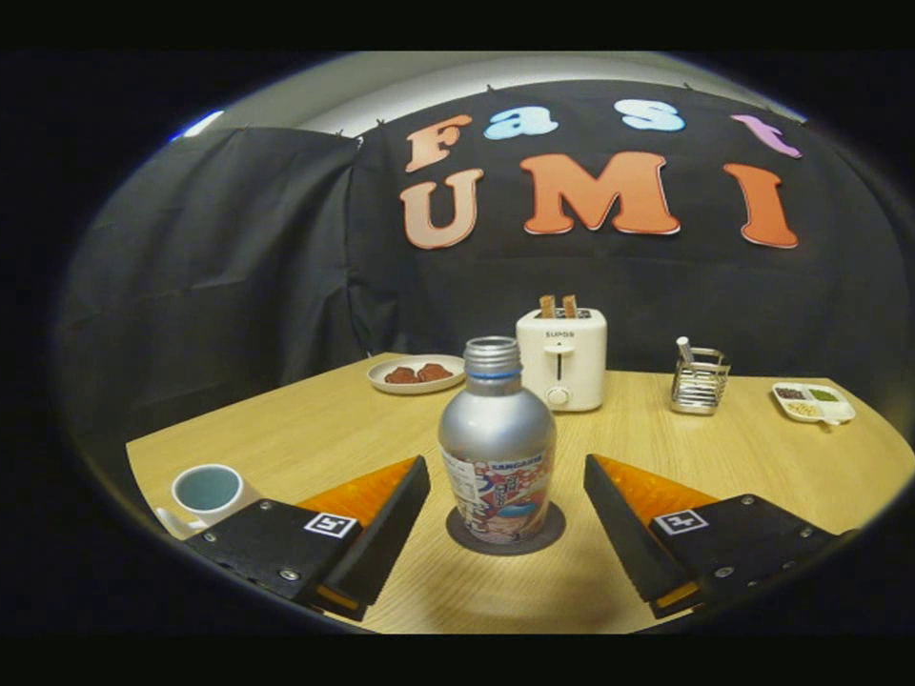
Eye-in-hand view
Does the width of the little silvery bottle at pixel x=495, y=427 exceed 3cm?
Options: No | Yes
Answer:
Yes
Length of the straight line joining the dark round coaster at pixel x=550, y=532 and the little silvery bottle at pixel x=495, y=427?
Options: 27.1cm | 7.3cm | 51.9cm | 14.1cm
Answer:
14.1cm
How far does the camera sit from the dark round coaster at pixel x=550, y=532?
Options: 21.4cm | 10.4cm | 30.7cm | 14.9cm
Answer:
21.4cm
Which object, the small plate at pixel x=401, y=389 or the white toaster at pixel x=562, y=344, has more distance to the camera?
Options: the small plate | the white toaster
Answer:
the small plate
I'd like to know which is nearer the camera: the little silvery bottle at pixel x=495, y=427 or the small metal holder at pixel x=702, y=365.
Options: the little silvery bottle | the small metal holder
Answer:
the little silvery bottle
